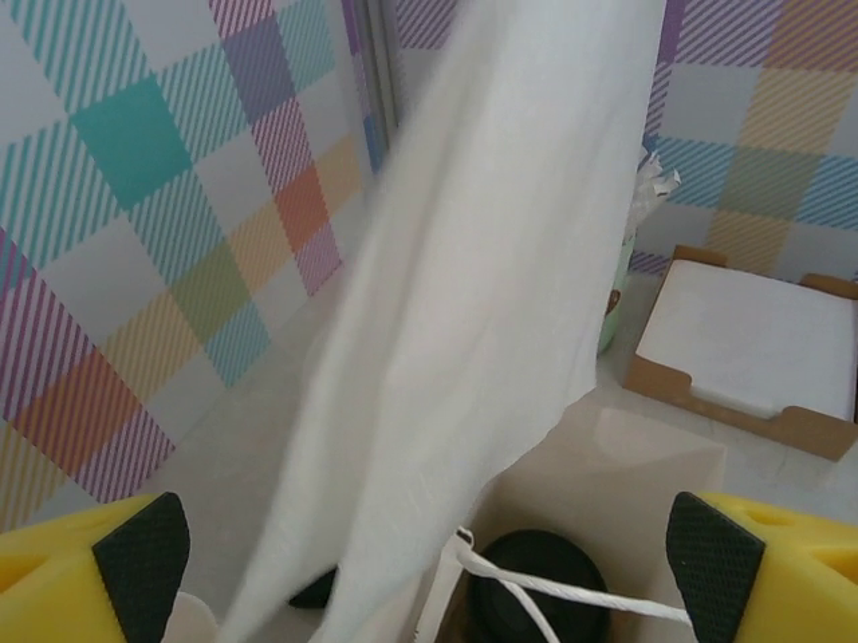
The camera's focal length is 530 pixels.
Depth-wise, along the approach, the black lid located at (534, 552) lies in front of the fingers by 17 centimetres.
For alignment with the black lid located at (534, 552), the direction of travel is right.
